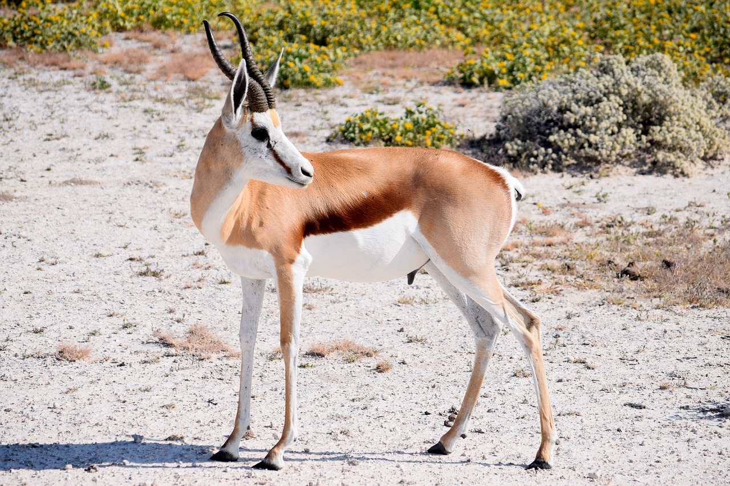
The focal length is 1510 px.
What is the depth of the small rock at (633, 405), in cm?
1163.3
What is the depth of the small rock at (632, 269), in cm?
1673.4
